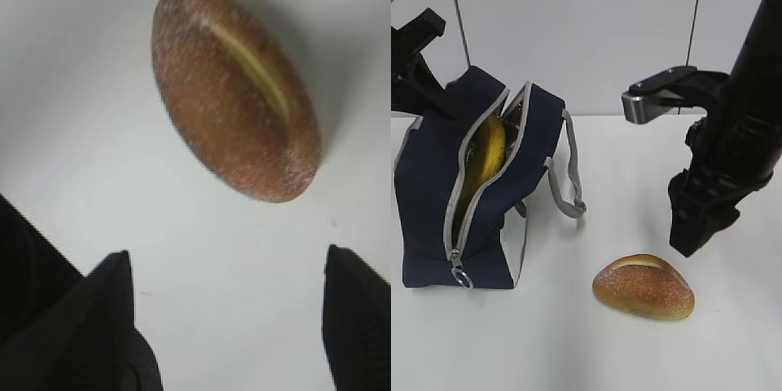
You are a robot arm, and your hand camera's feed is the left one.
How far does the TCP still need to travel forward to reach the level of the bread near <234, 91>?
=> 105 mm.
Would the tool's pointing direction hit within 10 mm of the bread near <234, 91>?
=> No.
